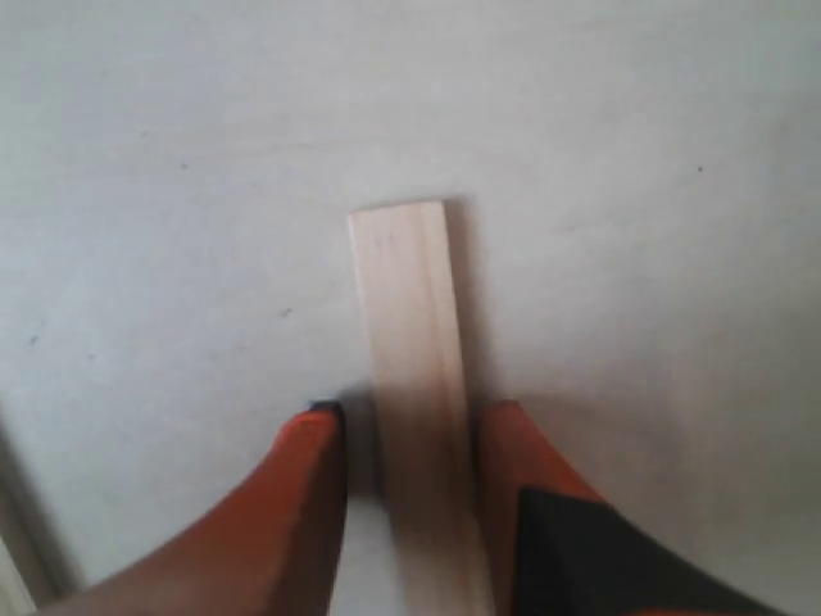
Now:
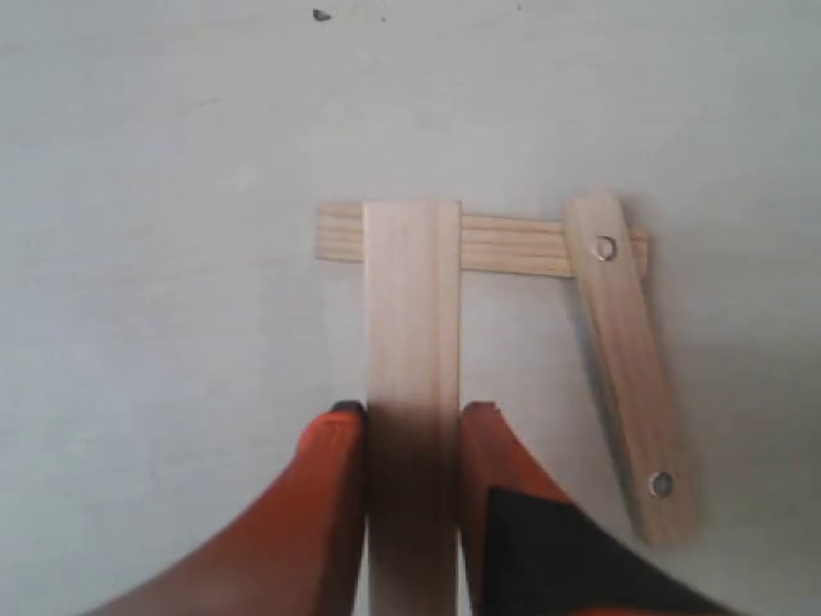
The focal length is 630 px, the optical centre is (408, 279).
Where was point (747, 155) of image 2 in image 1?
out of view
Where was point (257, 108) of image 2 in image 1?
out of view
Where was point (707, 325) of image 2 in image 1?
out of view
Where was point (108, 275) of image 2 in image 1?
out of view
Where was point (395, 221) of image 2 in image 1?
moved
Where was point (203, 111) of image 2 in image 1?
out of view
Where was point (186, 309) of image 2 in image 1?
out of view
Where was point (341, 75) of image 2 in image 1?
out of view
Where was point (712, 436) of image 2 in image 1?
out of view
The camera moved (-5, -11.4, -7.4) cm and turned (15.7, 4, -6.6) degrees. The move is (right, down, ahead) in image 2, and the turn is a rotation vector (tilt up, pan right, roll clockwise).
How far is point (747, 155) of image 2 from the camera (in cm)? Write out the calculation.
In image 1: out of view, so can't triangulate
Estimated depth ≈ 22.5 cm
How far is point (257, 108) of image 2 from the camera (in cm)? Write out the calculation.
In image 1: out of view, so can't triangulate
Estimated depth ≈ 20.6 cm
